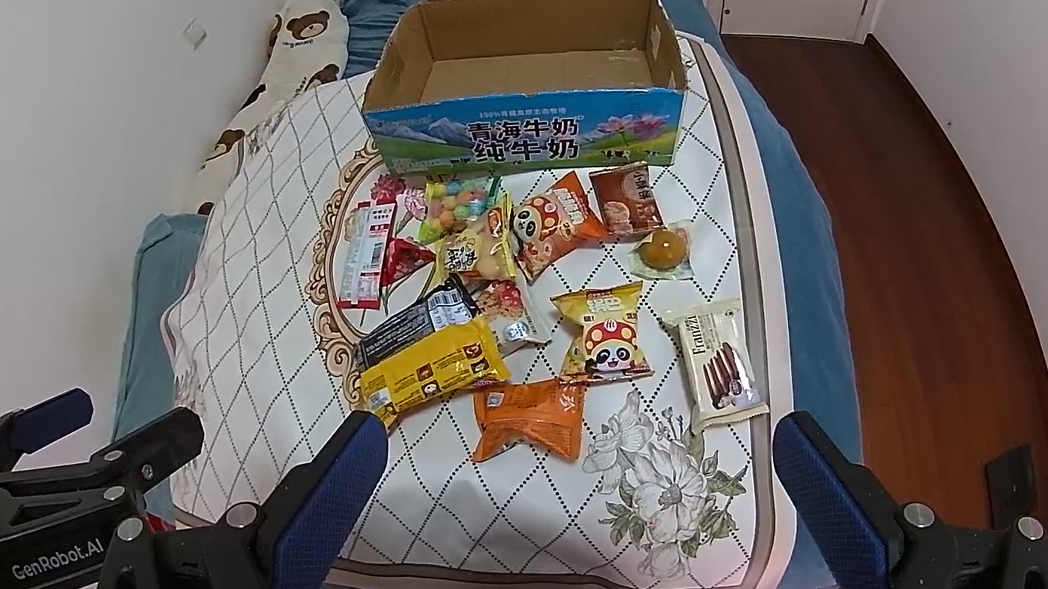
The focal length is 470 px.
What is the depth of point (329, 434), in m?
0.435
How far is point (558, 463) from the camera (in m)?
0.406
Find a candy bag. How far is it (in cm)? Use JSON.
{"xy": [606, 352], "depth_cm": 39.9}
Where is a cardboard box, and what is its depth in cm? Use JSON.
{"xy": [547, 77], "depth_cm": 60.3}
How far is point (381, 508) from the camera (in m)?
0.401
